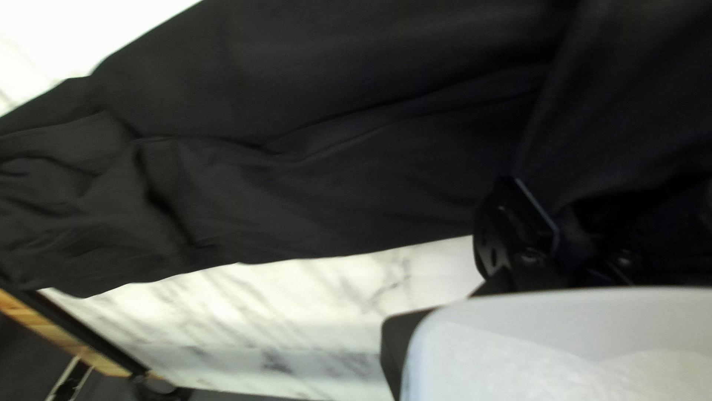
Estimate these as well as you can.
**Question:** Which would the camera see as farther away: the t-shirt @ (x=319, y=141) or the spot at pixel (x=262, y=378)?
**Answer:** The spot at pixel (x=262, y=378) is further away.

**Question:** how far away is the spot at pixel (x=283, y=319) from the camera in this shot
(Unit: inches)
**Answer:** 17.1 inches from the camera.

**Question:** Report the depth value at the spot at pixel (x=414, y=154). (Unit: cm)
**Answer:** Roughly 21.8 centimeters.

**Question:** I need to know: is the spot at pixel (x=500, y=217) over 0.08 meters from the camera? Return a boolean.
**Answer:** true

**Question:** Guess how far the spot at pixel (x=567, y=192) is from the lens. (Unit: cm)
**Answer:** Approximately 13.8 centimeters.

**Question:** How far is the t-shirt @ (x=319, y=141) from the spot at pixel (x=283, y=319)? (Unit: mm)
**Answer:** Looks like 267 millimeters.

